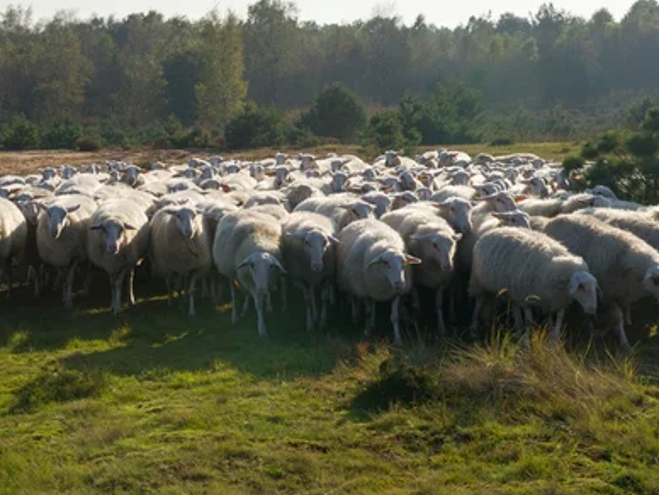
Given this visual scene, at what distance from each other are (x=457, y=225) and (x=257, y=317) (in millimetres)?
3427

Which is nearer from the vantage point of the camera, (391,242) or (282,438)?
(282,438)

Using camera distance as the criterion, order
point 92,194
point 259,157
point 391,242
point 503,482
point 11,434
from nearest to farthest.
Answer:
point 503,482
point 11,434
point 391,242
point 92,194
point 259,157

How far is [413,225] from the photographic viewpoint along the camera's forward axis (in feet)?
45.9

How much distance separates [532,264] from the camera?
11695 mm

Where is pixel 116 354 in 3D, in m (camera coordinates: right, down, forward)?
(-2.75, 1.38, 12.09)

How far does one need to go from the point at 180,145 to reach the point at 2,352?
1548 inches

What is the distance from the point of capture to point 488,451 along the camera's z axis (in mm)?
7978

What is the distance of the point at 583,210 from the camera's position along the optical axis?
1442cm

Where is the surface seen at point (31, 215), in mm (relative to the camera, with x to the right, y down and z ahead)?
(-5358, -589, 16819)

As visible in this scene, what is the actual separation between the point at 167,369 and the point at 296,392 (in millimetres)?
1992

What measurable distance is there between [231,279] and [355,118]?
41.0 meters

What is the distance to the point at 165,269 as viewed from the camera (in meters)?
15.1

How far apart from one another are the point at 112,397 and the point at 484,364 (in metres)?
4.00

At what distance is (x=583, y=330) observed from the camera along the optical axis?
11.9 meters

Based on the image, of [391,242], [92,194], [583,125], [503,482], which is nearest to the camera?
[503,482]

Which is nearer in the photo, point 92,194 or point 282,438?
point 282,438

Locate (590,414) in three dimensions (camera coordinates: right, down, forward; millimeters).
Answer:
(2408, 1539, 8369)

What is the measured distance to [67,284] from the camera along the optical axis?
1550 cm

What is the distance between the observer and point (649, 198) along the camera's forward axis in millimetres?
18236

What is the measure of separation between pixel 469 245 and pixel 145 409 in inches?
246

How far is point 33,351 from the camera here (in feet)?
40.7

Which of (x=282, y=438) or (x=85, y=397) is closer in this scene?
(x=282, y=438)
